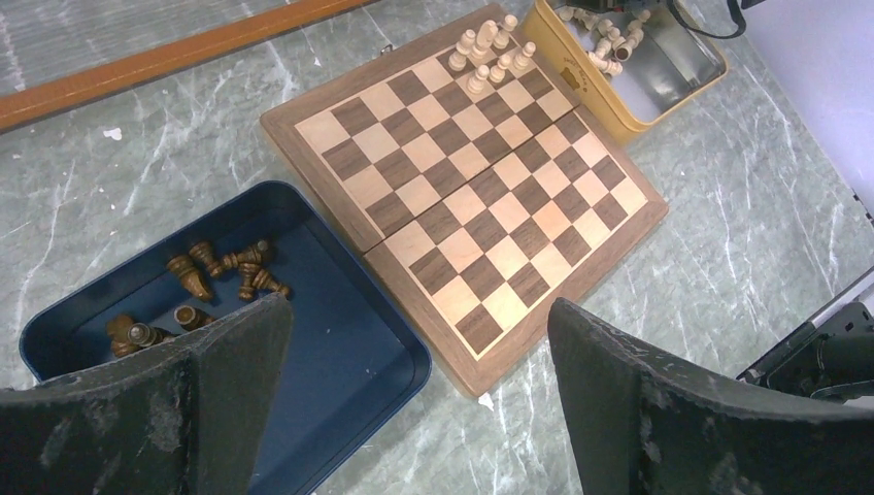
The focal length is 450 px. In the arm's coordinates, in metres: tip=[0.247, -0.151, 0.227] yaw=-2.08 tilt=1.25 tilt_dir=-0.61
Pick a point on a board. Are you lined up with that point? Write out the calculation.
Board: at (480, 190)
Going straight down, the gripper lands at: (348, 363)
Offset right in the image ~ 0.101 m
Offset up in the image ~ 0.153 m
Image right, in the arm's axes = (cos(yaw), sin(yaw)) = (cos(-2.08), sin(-2.08)) = (-0.487, -0.873)
Image up, in the arm's axes = (-sin(yaw), cos(yaw)) = (0.873, -0.487)
Move = offset right * image right + offset up * image up = 0.101 * (-0.487, -0.873) + 0.153 * (0.873, -0.487) = (0.084, -0.163) m
Goal = tip + move = (0.247, -0.151) + (0.084, -0.163) = (0.331, -0.314) m
Length of the move = sqrt(0.084**2 + (-0.163)**2) = 0.183 m
Lined up (within 0.02 m)? 0.183 >= 0.02, so no
